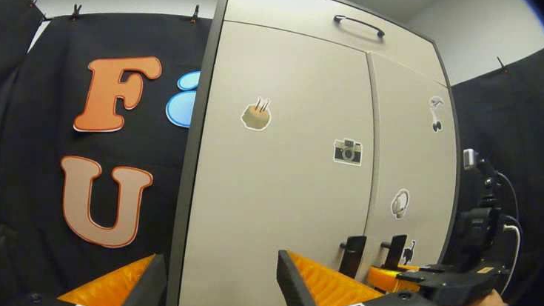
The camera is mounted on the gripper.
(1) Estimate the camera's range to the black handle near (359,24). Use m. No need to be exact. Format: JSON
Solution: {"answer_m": 0.40}
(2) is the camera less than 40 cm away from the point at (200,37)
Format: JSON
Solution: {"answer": false}
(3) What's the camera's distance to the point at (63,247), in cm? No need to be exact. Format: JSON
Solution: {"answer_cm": 48}
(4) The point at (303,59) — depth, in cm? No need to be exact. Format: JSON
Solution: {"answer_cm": 34}
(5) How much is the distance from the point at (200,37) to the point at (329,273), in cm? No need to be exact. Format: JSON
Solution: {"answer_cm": 91}
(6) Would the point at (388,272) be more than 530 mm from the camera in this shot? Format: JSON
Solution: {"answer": false}
